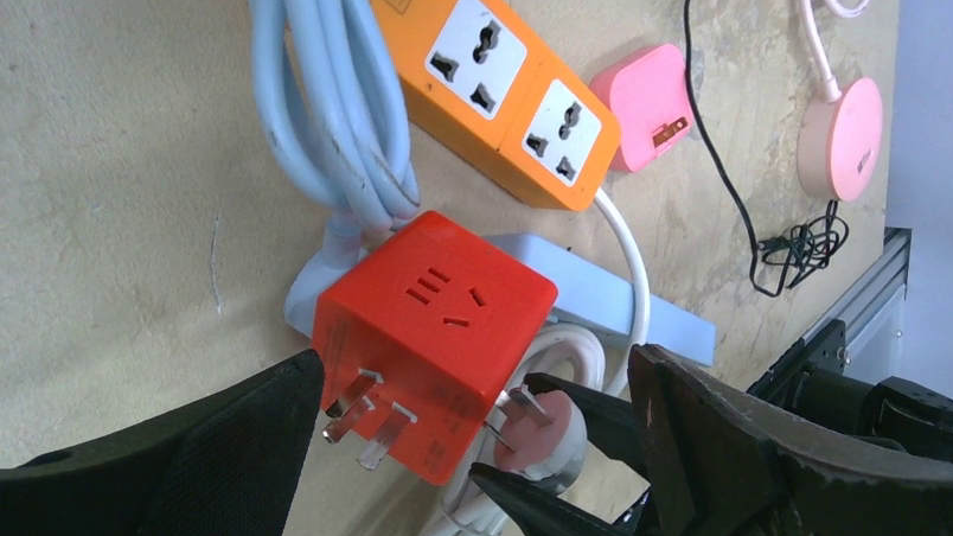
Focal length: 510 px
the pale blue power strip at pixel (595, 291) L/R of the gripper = right
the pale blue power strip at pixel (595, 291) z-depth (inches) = 9.4
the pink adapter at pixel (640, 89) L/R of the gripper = right
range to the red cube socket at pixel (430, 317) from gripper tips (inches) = 0.8
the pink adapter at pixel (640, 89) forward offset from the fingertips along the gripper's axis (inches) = 6.6
